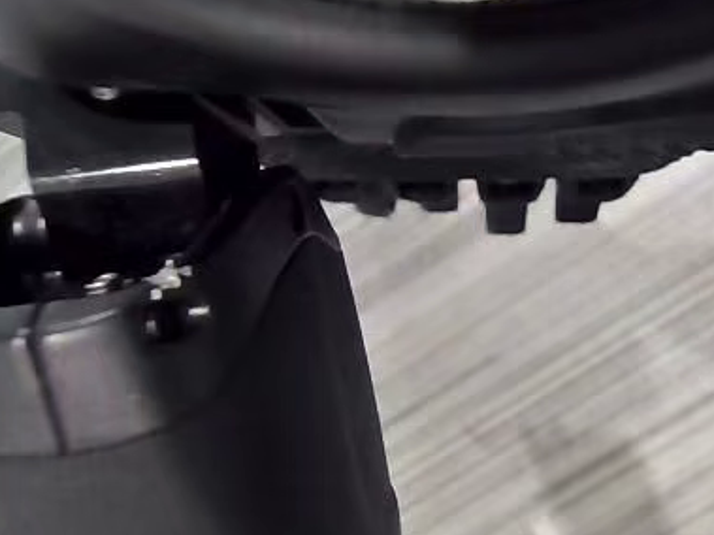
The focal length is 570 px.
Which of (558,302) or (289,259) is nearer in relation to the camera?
(289,259)

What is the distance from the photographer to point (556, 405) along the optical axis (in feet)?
1.832

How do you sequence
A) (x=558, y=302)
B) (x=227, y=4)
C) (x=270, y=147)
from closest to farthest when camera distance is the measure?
(x=227, y=4)
(x=270, y=147)
(x=558, y=302)

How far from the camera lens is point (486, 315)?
0.583 m

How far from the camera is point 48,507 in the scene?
56 millimetres

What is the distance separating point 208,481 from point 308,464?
1.3 centimetres

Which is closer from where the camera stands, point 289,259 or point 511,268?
point 289,259

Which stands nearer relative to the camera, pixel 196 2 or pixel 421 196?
pixel 196 2

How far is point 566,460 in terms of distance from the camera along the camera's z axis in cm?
55.5

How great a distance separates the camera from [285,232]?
0.065 m

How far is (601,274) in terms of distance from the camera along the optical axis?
544 millimetres

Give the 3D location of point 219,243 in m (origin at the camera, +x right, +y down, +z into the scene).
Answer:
(-0.014, -0.002, 0.058)

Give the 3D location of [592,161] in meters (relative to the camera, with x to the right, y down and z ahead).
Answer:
(0.035, -0.016, 0.080)

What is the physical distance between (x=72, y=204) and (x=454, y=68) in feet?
0.134

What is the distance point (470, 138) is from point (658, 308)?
536 millimetres

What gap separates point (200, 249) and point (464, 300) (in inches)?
21.68

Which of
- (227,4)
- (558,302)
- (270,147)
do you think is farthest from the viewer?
(558,302)

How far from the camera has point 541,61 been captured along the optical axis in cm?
5.1

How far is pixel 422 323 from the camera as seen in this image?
1.990ft

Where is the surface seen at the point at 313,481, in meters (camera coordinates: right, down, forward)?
(-0.005, 0.024, 0.066)

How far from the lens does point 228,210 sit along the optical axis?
0.062 metres

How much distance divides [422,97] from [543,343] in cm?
54.7

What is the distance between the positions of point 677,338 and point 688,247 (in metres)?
0.087
